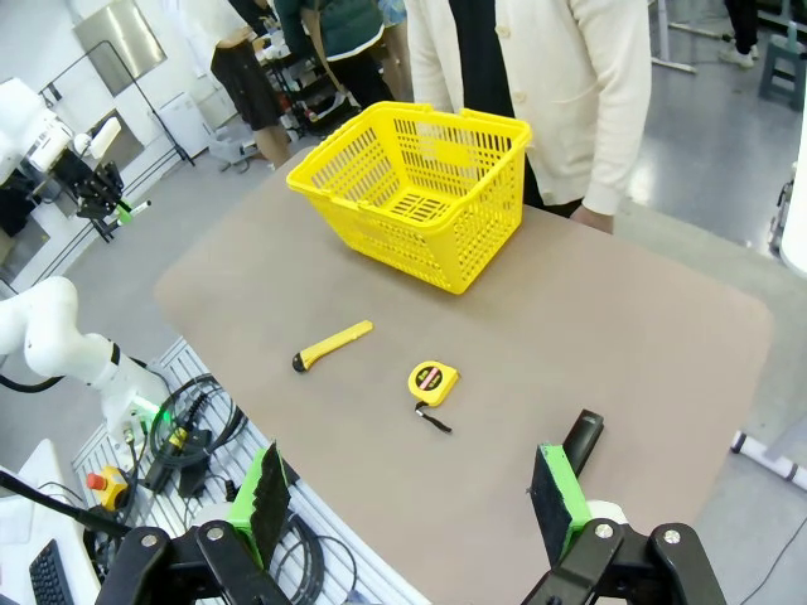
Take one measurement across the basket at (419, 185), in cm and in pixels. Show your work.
True span ≈ 27.4 cm
Edge pixels: (378, 258), (442, 113)
Span in the image = √((442 − 378)² + (258 − 113)²) = 158 px
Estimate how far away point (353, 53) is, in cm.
196.3
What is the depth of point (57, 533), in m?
0.764
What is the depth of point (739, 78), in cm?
228.3
